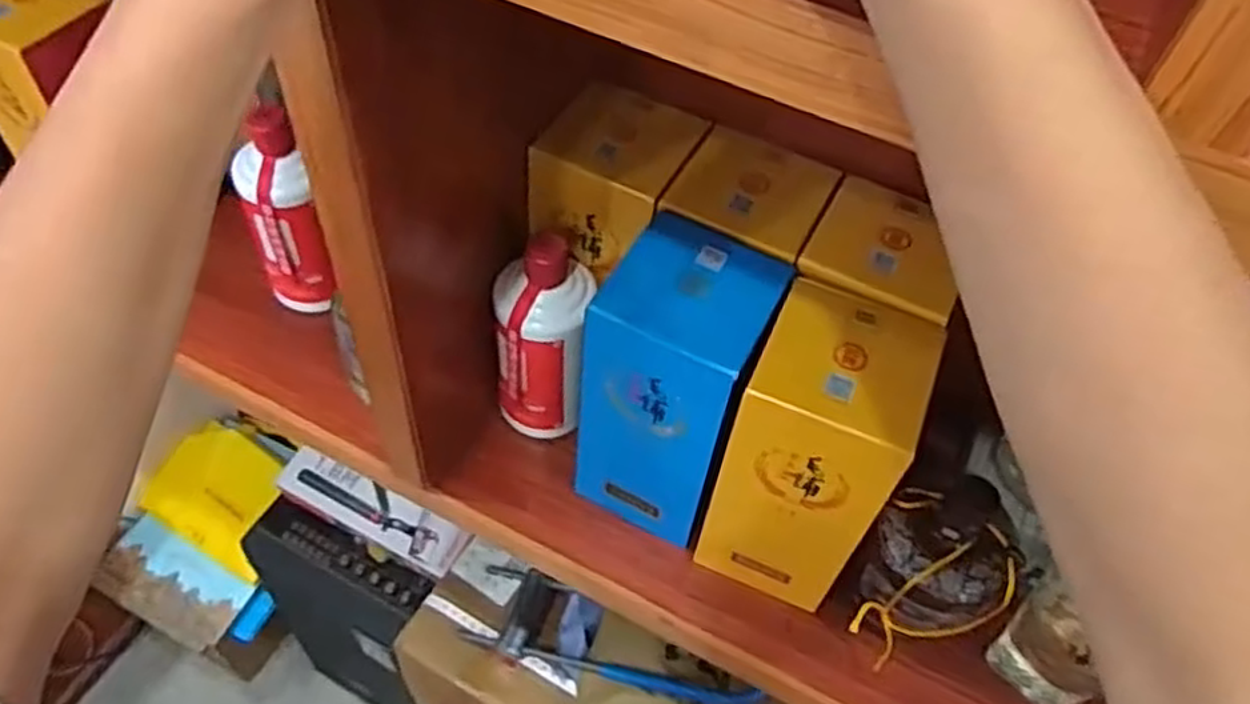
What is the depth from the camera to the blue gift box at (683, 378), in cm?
62.5
